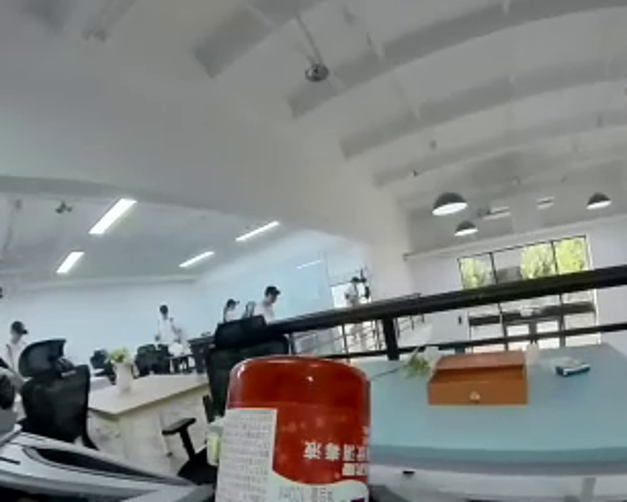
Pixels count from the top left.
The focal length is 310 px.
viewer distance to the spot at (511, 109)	4.47 metres
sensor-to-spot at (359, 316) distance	1.51 metres
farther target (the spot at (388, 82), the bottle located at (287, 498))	the spot at (388, 82)
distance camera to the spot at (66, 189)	1.85 metres
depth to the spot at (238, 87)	3.43 metres
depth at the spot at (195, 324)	5.96 metres
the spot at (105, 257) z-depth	5.21 metres
